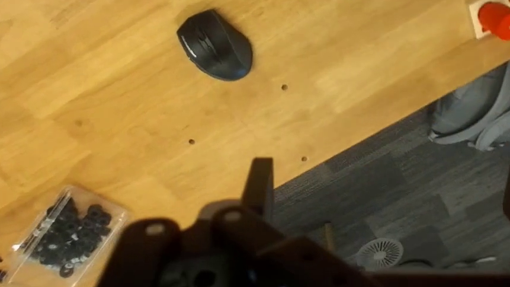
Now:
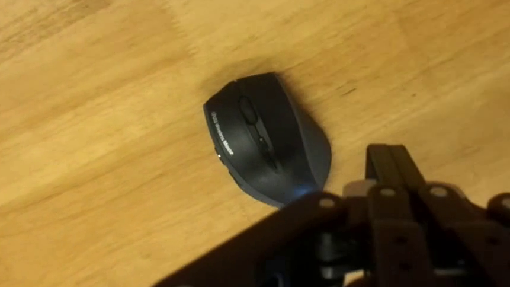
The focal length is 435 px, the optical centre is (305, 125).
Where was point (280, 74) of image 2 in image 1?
[218, 9]
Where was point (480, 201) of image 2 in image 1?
[346, 68]
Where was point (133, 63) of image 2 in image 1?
[139, 10]
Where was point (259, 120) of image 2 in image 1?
[206, 38]
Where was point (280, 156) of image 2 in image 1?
[221, 56]
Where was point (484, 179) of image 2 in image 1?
[346, 55]
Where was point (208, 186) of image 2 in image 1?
[190, 73]
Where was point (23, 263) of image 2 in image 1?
[99, 122]
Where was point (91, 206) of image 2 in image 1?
[129, 89]
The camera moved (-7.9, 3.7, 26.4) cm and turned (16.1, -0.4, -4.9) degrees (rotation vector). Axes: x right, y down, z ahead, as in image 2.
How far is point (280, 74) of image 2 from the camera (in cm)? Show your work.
Same point in image 1: (218, 9)
Lens distortion: small
Corrected for the turn = (218, 9) rotated by (-16.1, 0.4, 4.9) degrees = (229, 127)
Parallax in y = 127 - 74 = 53 px
Pixels from centre = 127 - 125 = 2 px
Depth = (focal length * move down - pixels from centre * move ahead) / parallax = (435 * 3.7 - 2 * 26.4) / 53 = (1609.5 - 52.8) / 53 = 1556.7 / 53 = 29.4 cm
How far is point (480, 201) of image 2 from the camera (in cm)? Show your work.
Same point in image 1: (346, 68)
Lens distortion: small
Corrected for the turn = (346, 68) rotated by (-16.1, 0.4, 4.9) degrees = (349, 195)
Parallax in x = 349 - 480 = -131 px
Pixels from centre = 349 - 305 = 44 px
Depth = (focal length * move right - pixels from centre * move ahead) / parallax = (435 * (-7.9) - 44 * 26.4) / (-131) = (-3436.5 - 1161.6) / (-131) = -4598.1 / (-131) = 35.1 cm
